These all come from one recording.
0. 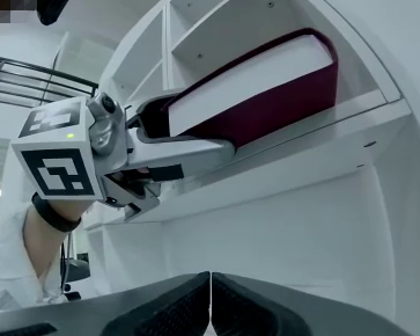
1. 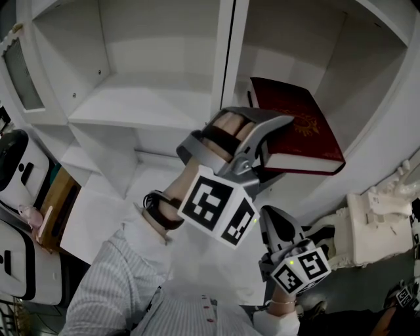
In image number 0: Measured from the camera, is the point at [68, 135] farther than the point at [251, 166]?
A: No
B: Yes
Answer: A: No
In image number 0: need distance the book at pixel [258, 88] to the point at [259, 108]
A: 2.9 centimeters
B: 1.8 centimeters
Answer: B: 1.8 centimeters
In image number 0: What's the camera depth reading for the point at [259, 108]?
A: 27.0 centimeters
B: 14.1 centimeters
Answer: B: 14.1 centimeters
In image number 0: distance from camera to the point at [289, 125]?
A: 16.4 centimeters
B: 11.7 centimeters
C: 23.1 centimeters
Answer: A: 16.4 centimeters
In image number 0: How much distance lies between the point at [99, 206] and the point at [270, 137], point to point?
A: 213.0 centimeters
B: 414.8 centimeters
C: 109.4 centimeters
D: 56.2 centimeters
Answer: D: 56.2 centimeters
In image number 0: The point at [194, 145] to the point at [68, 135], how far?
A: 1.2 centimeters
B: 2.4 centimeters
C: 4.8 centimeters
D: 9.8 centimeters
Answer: D: 9.8 centimeters
